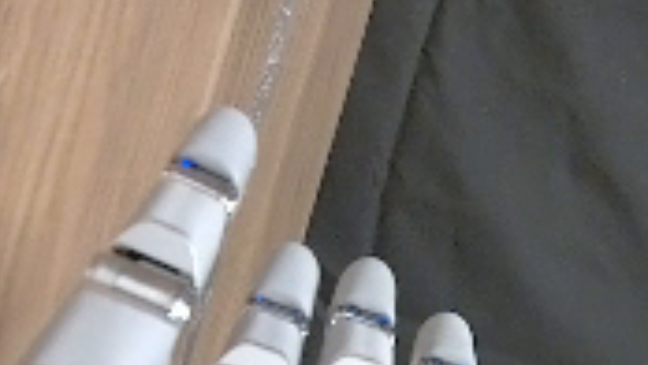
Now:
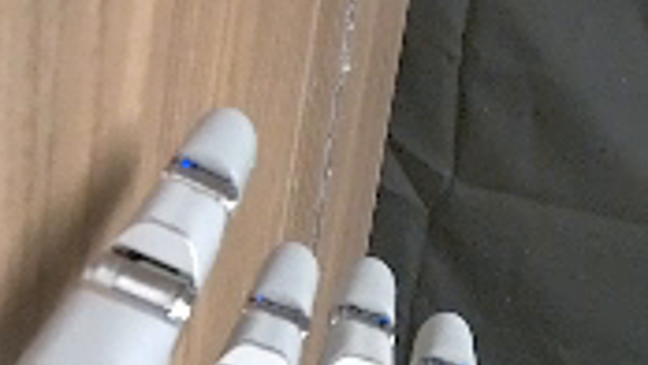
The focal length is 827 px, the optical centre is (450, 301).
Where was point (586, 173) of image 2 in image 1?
[501, 310]
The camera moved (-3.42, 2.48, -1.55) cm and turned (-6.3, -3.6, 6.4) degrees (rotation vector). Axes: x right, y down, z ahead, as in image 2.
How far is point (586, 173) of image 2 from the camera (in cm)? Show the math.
Match in image 1: (501, 310)
Lens distortion: small, but non-square pixels can throw off triangulation
Depth by eye ~ 70.9 cm
